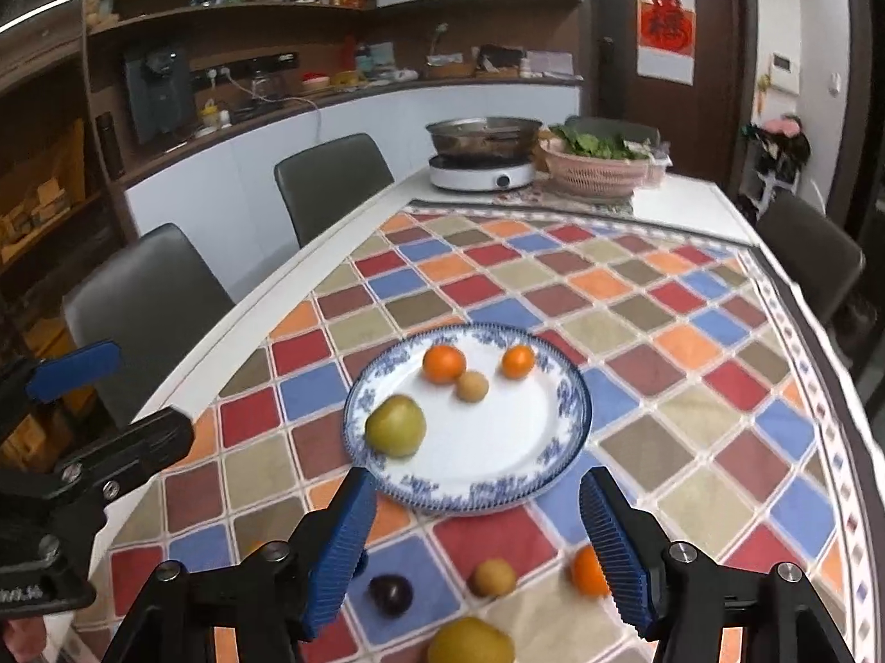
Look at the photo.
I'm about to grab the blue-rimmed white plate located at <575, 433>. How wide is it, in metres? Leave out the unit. 0.215
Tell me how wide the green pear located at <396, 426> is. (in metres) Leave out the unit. 0.047
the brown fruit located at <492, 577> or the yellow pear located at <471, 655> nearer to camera yellow pear
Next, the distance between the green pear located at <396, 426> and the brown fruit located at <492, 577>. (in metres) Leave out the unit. 0.131
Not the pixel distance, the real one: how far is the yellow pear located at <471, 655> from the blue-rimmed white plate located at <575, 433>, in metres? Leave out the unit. 0.192
